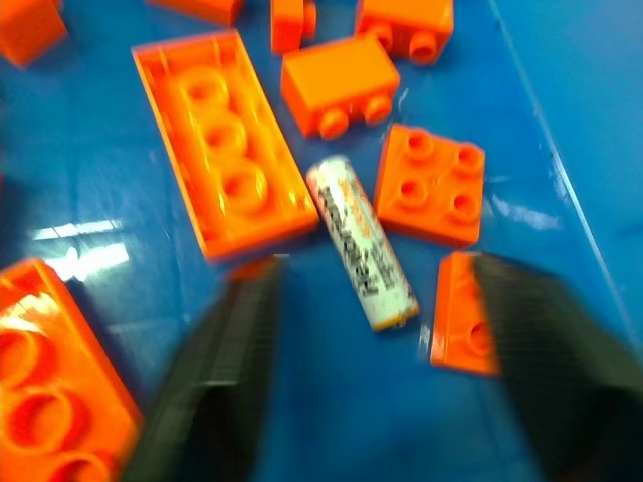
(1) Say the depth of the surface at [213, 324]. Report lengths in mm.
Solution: The estimated depth of the surface at [213, 324] from the camera is 73 mm.
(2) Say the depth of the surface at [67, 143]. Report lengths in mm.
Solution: The estimated depth of the surface at [67, 143] from the camera is 113 mm.
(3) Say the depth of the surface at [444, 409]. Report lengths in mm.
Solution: The estimated depth of the surface at [444, 409] from the camera is 104 mm.
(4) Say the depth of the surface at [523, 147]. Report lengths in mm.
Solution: The estimated depth of the surface at [523, 147] from the camera is 136 mm.
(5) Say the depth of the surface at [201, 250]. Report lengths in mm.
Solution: The estimated depth of the surface at [201, 250] from the camera is 108 mm.
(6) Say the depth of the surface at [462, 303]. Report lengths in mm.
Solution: The estimated depth of the surface at [462, 303] from the camera is 105 mm.
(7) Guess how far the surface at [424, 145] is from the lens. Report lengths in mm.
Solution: Looking through the camera, the surface at [424, 145] is about 120 mm away.
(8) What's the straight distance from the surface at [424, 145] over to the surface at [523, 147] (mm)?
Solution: A straight line from the surface at [424, 145] to the surface at [523, 147] would be 43 mm long.
